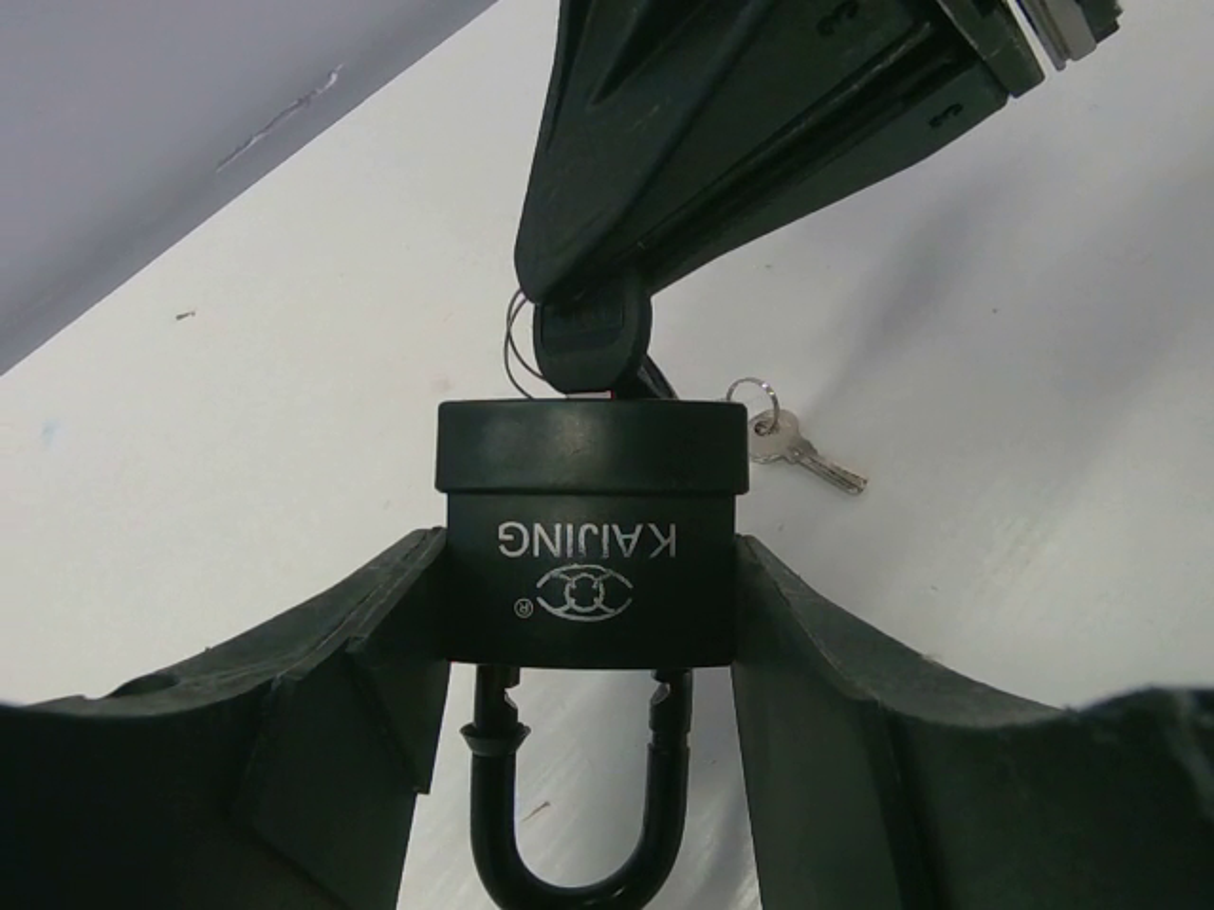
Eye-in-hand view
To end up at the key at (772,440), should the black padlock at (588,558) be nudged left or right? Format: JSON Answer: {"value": "right"}
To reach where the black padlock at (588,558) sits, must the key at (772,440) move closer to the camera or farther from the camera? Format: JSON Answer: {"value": "closer"}
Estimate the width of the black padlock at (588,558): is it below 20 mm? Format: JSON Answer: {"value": false}
